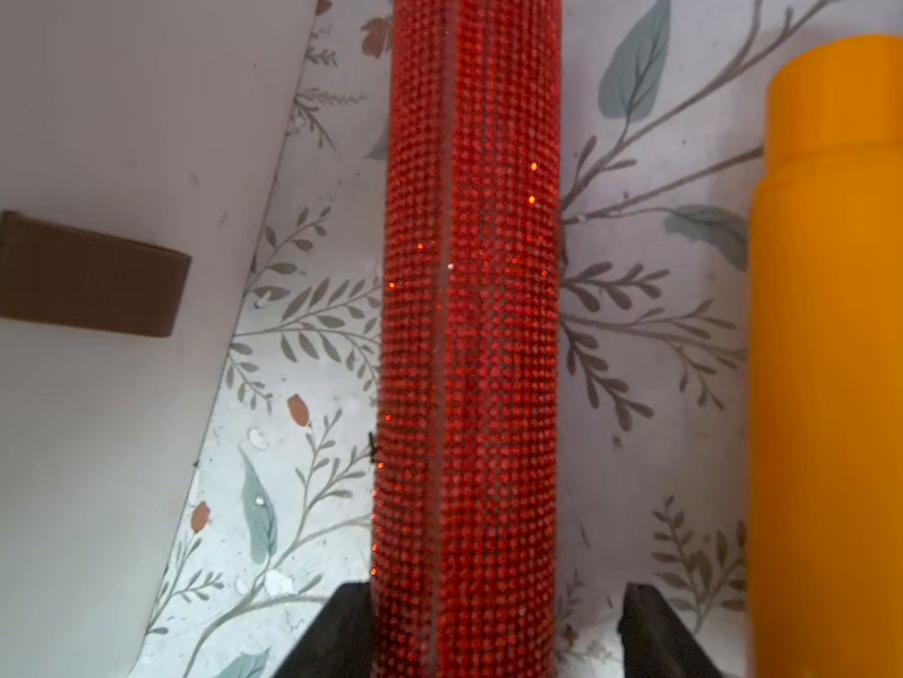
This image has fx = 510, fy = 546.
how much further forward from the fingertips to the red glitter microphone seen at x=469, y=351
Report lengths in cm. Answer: 2.0
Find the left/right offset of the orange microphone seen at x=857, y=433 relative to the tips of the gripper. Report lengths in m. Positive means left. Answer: -0.057
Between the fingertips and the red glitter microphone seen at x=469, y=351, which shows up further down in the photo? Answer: the fingertips
